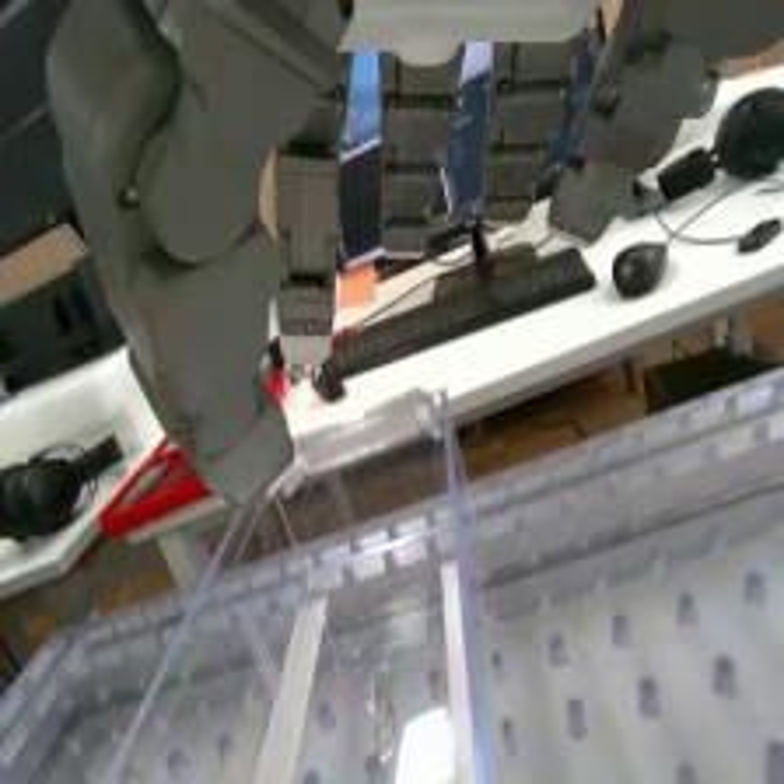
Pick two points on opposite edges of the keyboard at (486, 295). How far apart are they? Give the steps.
True size ≈ 42.8 cm
Endpoints: (322, 367), (578, 255)
Apparent size = sqrt((578 - 322)^2 + (367 - 255)^2) = 279 px
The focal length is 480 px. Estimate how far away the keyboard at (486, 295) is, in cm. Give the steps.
Distance from the camera = focal length * true size / apparent size = 480 * 42.8 / 279 = 73.6 cm
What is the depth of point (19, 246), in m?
1.10
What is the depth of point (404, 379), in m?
0.66
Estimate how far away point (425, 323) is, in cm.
77.5
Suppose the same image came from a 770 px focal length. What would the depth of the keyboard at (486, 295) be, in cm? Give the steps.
Distance from the camera = focal length * true size / apparent size = 770 * 42.8 / 279 = 118.1 cm
